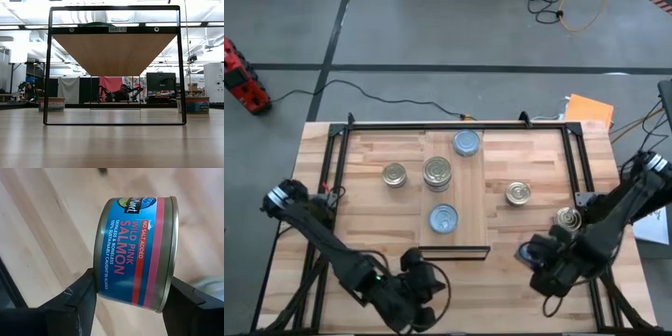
Operator: Distance of the point at (42, 189) from camera < 32 centimetres? Answer yes or no.
Robot: Yes
Operator: Let me know whether the salmon tin located at (136, 250) is farther from the camera than 4.6 centimetres. Answer yes or no.
Robot: Yes
Operator: What is the distance between the camera and the point at (76, 207) in centimeters? Number only.
Robot: 24.3
Operator: Which one's nearer, the point at (134, 214) or the point at (184, 216)?
Robot: point at (134, 214)
Operator: Out of the point at (130, 199) and the point at (185, 271), which one is the farther away?
Robot: point at (185, 271)
Operator: Depth reading at the point at (191, 270) in centimeters? Number only.
Robot: 23.3
